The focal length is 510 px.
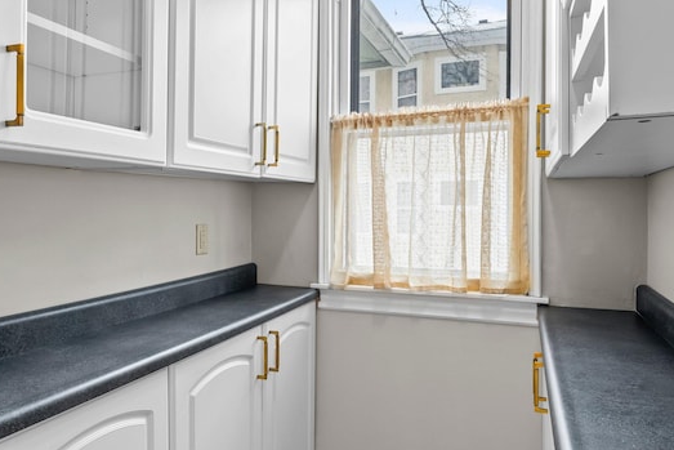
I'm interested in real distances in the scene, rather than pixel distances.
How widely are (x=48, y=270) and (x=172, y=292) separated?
480mm

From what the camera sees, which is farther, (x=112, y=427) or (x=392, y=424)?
(x=392, y=424)

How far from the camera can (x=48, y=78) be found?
3.49ft

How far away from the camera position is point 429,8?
219cm

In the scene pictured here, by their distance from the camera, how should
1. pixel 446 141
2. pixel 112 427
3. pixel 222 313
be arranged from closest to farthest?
pixel 112 427, pixel 222 313, pixel 446 141

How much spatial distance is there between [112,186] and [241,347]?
65 cm

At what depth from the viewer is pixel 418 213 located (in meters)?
2.10

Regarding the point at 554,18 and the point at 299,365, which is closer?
the point at 554,18

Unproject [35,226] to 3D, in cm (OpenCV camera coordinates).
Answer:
(-81, 0, 137)

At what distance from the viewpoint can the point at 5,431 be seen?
86 centimetres

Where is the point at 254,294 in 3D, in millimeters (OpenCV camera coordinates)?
(-339, 285, 2113)

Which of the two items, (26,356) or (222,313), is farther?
(222,313)

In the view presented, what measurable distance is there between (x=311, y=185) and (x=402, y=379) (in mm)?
910

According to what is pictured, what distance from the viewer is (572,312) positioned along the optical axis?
6.02ft

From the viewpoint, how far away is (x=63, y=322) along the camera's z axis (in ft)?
4.64

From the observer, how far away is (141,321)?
164 cm

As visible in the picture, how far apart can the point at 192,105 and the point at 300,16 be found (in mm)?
828

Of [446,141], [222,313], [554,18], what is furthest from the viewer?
[446,141]

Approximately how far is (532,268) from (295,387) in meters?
1.02

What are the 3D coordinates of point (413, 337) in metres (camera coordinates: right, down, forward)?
(0.31, 0.46, 2.11)

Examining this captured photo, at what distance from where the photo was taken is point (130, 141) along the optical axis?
125 cm

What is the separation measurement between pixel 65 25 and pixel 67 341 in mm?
820

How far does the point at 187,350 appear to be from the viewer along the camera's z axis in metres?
1.34
